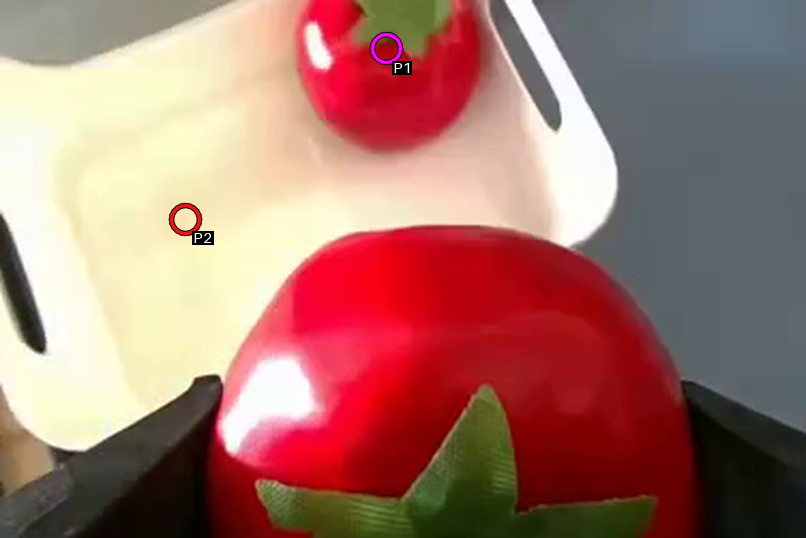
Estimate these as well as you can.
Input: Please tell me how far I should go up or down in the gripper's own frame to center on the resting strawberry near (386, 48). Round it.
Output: Up: 5 centimetres.
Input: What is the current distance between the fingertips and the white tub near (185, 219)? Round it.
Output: Around 21 centimetres.
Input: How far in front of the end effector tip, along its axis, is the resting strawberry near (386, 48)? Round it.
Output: Around 16 centimetres.
